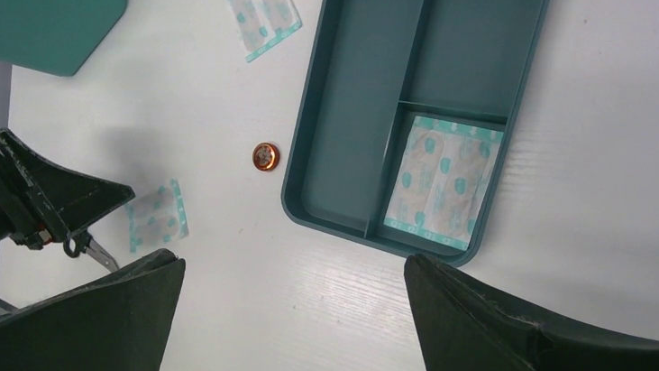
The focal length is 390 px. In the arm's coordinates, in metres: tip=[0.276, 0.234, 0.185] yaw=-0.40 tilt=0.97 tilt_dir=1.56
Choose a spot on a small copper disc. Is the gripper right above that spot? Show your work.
Small copper disc: at (266, 156)
Going straight down, the gripper lands at: (404, 233)
Gap right in the picture: about -0.123 m
Gap up in the picture: about 0.066 m
Picture right, in the arm's axes = (cos(yaw), sin(yaw)) = (cos(-0.40), sin(-0.40)) = (0.921, -0.389)
Picture up, in the arm's axes = (-sin(yaw), cos(yaw)) = (0.389, 0.921)
Move = gap right * picture right + gap up * picture up = -0.123 * (0.921, -0.389) + 0.066 * (0.389, 0.921) = (-0.088, 0.109) m
New position = tip + move = (0.276, 0.234) + (-0.088, 0.109) = (0.188, 0.343) m
Length of the move = sqrt((-0.088)^2 + 0.109^2) = 0.140 m
Lined up (within 0.02 m)? 0.140 >= 0.02, so no
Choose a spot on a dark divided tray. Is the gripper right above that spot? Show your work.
Dark divided tray: at (420, 55)
Going straight down, the gripper lands at: (404, 233)
Gap right in the picture: about 0.012 m
Gap up in the picture: about 0.136 m
Picture right, in the arm's axes = (cos(yaw), sin(yaw)) = (cos(-0.40), sin(-0.40)) = (0.921, -0.389)
Picture up, in the arm's axes = (-sin(yaw), cos(yaw)) = (0.389, 0.921)
Move = gap right * picture right + gap up * picture up = 0.012 * (0.921, -0.389) + 0.136 * (0.389, 0.921) = (0.064, 0.121) m
New position = tip + move = (0.276, 0.234) + (0.064, 0.121) = (0.340, 0.355) m
Length of the move = sqrt(0.064^2 + 0.121^2) = 0.137 m
Lined up (within 0.02 m)? 0.137 >= 0.02, so no
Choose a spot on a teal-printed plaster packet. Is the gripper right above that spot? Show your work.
Teal-printed plaster packet: at (452, 149)
Going straight down, the gripper lands at: (404, 233)
Gap right in the picture: about 0.035 m
Gap up in the picture: about 0.064 m
Picture right, in the arm's axes = (cos(yaw), sin(yaw)) = (cos(-0.40), sin(-0.40)) = (0.921, -0.389)
Picture up, in the arm's axes = (-sin(yaw), cos(yaw)) = (0.389, 0.921)
Move = gap right * picture right + gap up * picture up = 0.035 * (0.921, -0.389) + 0.064 * (0.389, 0.921) = (0.057, 0.045) m
New position = tip + move = (0.276, 0.234) + (0.057, 0.045) = (0.333, 0.279) m
Length of the move = sqrt(0.057^2 + 0.045^2) = 0.073 m
Lined up (within 0.02 m)? 0.073 >= 0.02, so no
